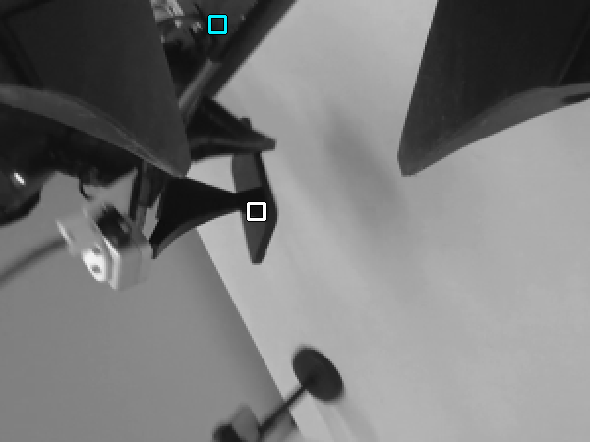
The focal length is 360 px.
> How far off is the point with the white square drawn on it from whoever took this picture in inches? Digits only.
13.9
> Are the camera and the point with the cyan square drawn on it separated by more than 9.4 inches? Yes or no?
yes
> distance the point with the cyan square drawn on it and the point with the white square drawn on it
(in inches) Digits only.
13.3
